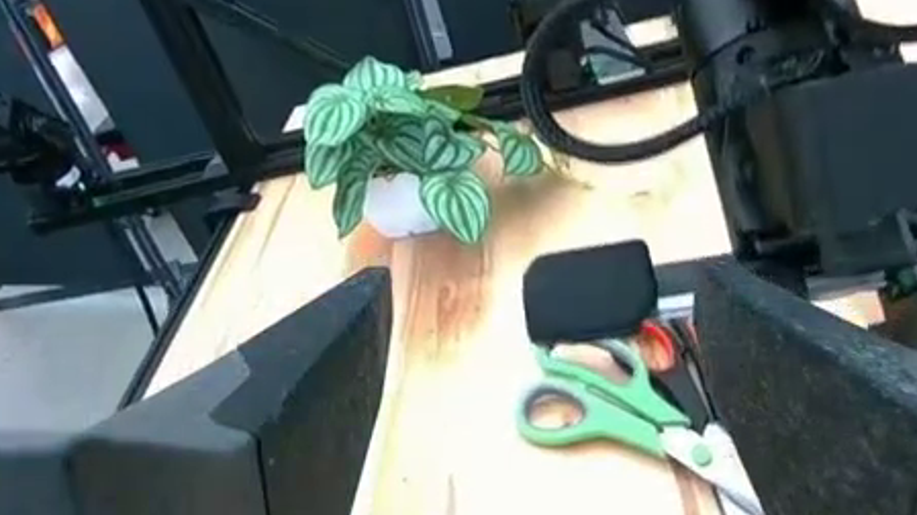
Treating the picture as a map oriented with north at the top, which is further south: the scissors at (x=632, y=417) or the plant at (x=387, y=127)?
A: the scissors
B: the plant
A
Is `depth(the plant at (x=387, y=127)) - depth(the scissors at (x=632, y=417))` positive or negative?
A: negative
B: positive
B
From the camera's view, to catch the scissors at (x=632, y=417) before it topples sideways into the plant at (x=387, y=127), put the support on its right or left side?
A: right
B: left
B
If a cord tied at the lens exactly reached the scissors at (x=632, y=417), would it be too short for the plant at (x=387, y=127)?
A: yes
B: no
A
